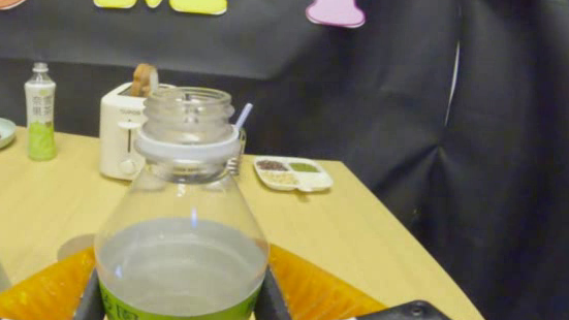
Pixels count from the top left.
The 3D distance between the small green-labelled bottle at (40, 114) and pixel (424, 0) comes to 1057 millimetres.
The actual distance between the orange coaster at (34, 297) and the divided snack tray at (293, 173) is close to 610 millimetres.
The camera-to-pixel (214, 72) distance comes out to 767 millimetres.
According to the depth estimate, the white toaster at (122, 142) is 503 millimetres from the camera.
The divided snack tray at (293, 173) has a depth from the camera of 681 millimetres.
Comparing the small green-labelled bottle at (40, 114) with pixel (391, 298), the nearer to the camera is pixel (391, 298).
